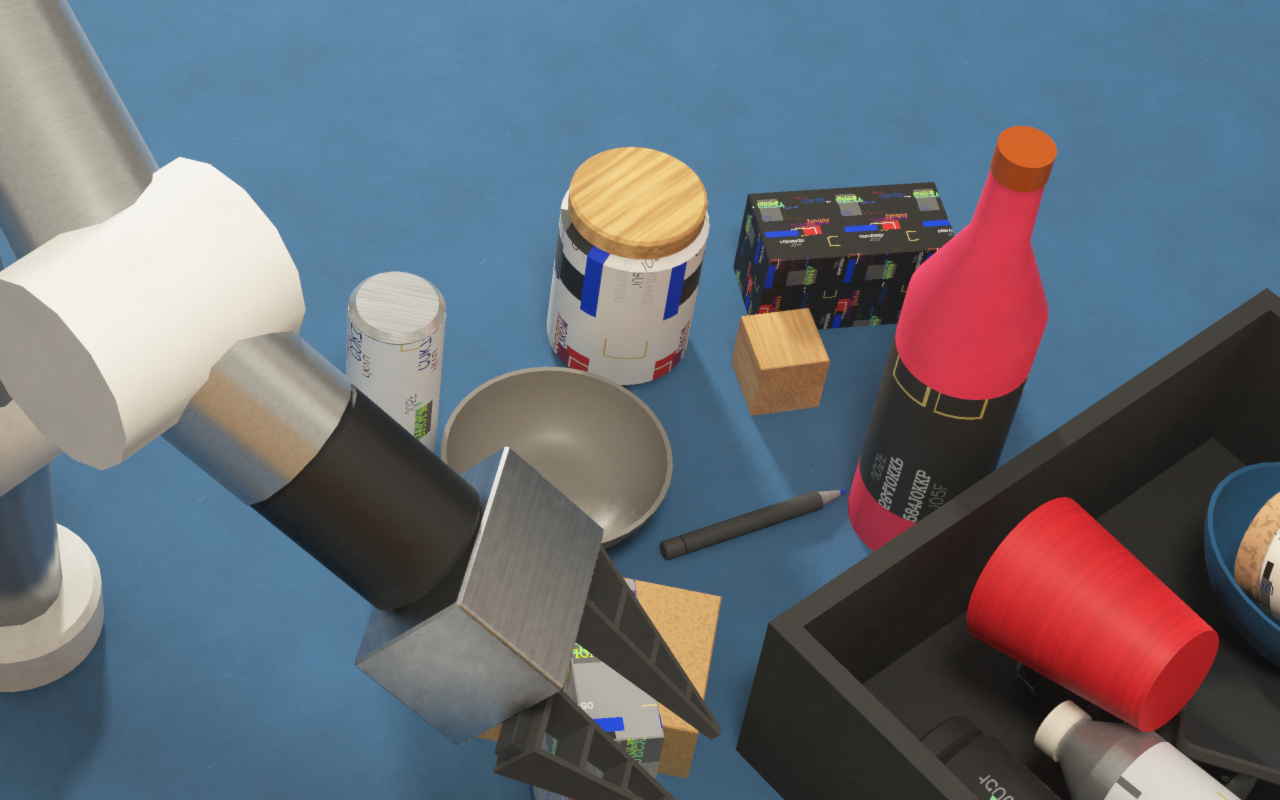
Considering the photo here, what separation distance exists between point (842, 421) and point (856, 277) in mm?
90

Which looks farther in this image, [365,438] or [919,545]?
[919,545]

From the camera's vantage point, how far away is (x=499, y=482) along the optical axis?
895 mm

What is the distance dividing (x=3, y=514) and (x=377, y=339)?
221 mm

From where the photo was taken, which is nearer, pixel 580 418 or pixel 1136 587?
pixel 1136 587

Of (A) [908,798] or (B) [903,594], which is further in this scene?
(B) [903,594]

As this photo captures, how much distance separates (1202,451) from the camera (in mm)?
1531

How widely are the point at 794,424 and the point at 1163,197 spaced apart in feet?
1.117

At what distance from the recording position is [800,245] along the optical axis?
151.6 centimetres

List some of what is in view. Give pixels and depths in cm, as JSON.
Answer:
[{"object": "can", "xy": [398, 348], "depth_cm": 134.9}, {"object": "cube", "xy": [780, 361], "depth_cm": 148.6}]

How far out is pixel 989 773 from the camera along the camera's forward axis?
50.53 inches

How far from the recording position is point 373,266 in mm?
1558

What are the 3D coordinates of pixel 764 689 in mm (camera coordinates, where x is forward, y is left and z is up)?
(1302, -65, -150)

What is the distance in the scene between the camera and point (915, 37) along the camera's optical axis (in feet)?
5.757

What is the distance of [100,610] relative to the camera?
1348mm

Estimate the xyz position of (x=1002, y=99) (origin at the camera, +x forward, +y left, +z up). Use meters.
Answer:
(1.723, -0.249, 0.207)

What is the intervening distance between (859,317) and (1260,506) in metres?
0.279

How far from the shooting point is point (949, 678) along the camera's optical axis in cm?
140.1
